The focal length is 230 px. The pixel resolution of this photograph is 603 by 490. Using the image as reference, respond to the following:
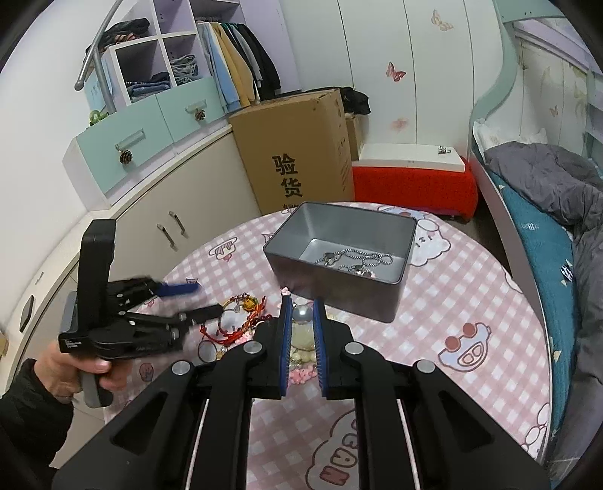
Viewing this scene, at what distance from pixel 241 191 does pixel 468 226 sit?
134.5 cm

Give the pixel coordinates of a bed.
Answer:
[547,211]

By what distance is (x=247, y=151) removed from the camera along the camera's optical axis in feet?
3.220

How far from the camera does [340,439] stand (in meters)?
0.144

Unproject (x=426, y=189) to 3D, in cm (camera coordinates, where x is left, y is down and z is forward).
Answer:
(-70.6, -31.6, 114.9)

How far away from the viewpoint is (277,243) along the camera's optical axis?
0.861ft

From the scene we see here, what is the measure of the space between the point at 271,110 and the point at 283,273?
0.789 m

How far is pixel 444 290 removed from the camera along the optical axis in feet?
0.738

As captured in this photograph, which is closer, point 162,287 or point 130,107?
point 162,287

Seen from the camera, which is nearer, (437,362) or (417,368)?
(417,368)

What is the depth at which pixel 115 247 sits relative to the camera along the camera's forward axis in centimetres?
54.1

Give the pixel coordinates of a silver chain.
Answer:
(357, 255)

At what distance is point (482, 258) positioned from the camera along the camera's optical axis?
23.5 centimetres

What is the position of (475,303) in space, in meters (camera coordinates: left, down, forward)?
(-0.194, 0.065, 0.199)

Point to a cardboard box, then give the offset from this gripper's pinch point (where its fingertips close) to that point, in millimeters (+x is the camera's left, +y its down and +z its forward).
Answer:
(302,151), offset (-5, -422, 775)

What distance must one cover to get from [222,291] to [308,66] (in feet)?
4.904

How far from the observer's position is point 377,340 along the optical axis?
0.683 feet

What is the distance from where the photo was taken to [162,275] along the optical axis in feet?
2.357

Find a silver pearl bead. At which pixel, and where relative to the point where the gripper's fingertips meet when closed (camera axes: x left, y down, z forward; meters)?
(302, 314), offset (0.000, 0.001, -0.006)

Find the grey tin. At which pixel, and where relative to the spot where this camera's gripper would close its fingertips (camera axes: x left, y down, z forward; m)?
[340,290], offset (-0.037, 0.006, 0.090)

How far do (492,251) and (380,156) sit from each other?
0.865m

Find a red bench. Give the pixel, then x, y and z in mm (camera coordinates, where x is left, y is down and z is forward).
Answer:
[410,180], at (-602, -358, 1150)

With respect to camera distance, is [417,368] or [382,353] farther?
[382,353]
